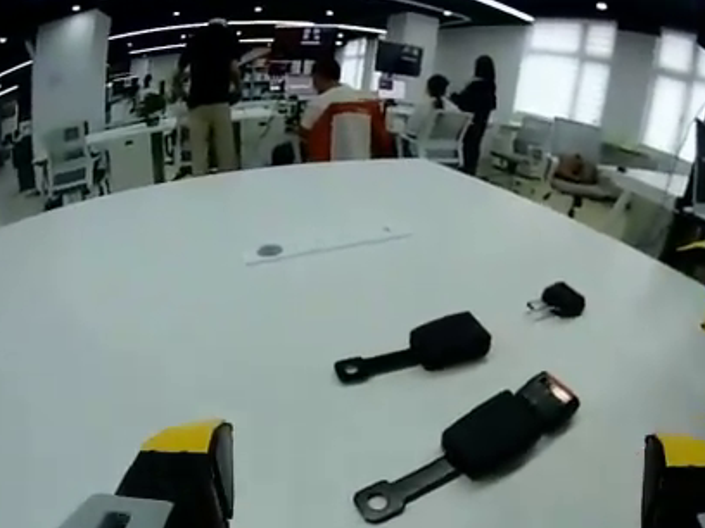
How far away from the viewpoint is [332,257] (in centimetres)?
54.7

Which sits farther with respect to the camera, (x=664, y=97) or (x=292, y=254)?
(x=664, y=97)

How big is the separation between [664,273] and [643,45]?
476.3cm

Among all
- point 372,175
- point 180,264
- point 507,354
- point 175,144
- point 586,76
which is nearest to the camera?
point 507,354

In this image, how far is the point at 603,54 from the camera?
11.460ft

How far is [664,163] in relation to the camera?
3.078m

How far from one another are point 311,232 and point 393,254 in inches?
6.14

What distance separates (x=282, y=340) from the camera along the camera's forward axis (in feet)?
1.236

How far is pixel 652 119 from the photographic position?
3.138 meters

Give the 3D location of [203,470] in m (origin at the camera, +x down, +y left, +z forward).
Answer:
(0.050, 0.040, 0.076)

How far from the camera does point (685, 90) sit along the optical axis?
8.637 feet

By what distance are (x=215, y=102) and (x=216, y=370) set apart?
2.609 meters

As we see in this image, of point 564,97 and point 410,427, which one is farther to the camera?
point 564,97

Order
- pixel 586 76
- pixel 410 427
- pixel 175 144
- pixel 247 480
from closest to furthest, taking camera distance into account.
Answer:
1. pixel 247 480
2. pixel 410 427
3. pixel 175 144
4. pixel 586 76

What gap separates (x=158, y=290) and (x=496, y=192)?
0.867m

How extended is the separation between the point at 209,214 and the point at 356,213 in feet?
0.991

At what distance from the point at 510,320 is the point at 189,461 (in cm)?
40.8

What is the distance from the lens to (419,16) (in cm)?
544.5

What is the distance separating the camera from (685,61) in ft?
8.199

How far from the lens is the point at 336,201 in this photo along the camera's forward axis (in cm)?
79.3

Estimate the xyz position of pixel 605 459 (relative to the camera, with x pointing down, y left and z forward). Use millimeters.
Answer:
(168, -201, 219)

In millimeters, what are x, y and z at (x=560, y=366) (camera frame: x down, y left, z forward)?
(111, -215, 331)

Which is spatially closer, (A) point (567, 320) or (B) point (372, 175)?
(A) point (567, 320)
